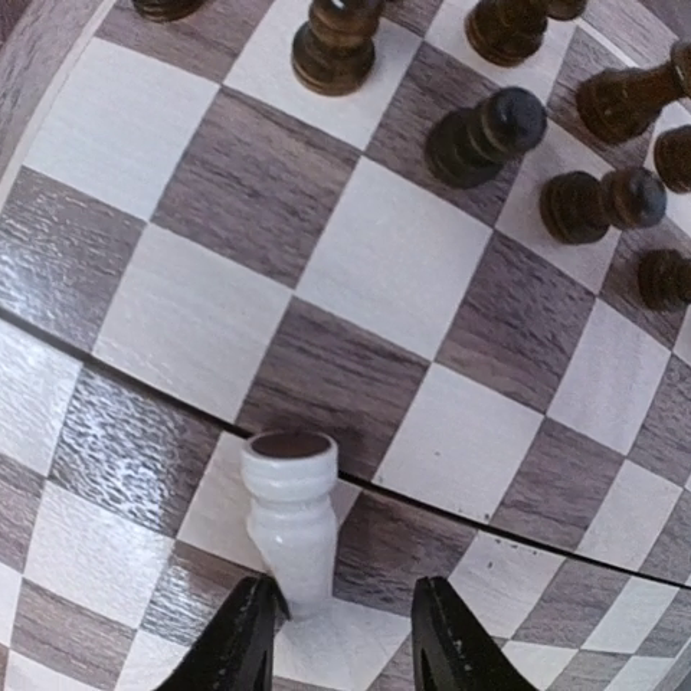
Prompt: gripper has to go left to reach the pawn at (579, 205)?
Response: no

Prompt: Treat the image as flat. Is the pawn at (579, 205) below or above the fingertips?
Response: above

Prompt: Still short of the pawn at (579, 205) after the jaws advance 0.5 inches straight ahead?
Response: yes

